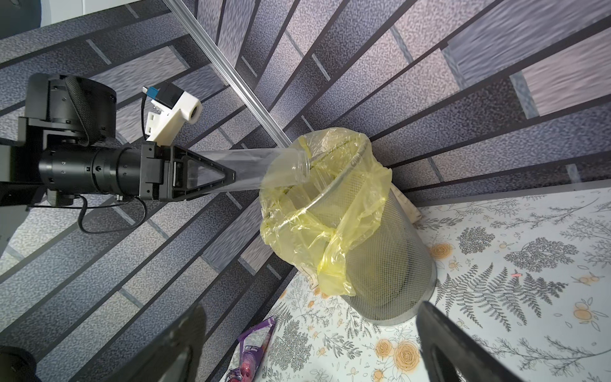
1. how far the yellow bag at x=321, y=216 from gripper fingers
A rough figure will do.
0.19 meters
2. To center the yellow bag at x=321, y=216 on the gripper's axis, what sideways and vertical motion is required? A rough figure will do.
0.02 meters to the right; 0.07 meters down
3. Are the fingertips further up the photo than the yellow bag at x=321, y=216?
no
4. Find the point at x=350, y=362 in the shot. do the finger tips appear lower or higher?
higher
